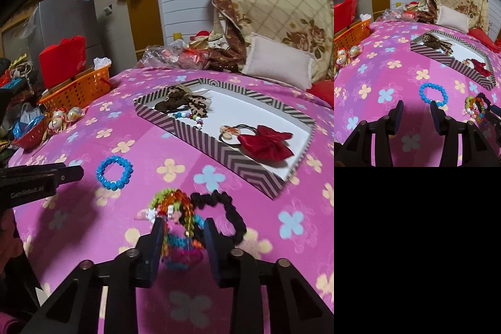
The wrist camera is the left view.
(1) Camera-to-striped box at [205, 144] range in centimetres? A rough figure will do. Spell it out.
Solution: Twenty-one centimetres.
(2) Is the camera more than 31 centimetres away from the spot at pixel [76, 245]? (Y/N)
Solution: N.
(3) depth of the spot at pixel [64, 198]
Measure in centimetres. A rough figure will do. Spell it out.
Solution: Twenty-one centimetres.
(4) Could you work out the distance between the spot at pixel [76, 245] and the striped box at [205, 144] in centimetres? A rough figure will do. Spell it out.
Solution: Twenty-one centimetres.
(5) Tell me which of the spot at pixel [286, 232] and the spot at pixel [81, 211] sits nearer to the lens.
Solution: The spot at pixel [286, 232].
